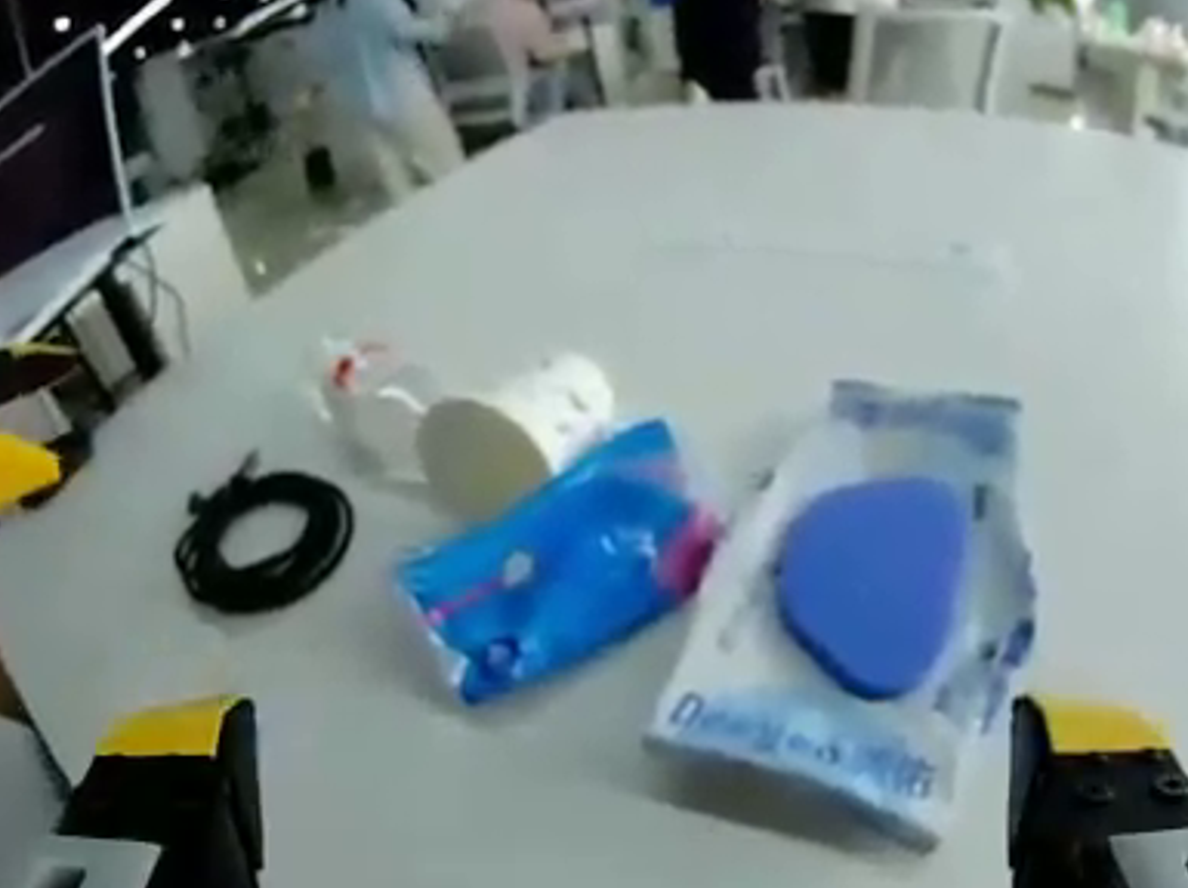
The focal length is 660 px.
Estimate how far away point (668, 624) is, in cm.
25.1
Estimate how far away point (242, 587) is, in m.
0.286
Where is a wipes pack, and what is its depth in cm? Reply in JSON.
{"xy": [856, 649], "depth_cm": 21.1}
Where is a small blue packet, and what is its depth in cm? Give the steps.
Pixel: (603, 550)
Edge pixels: (433, 646), (688, 496)
Size in the image = sqrt((688 - 433)**2 + (646 - 496)**2) = 296 px
Actual size ~ 11.9 cm
Distance from the camera = focal length * actual size / size in the image = 660 * 11.9 / 296 = 26.5 cm
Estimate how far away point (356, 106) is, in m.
2.421
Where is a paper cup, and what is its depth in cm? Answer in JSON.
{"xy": [495, 448], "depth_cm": 26.6}
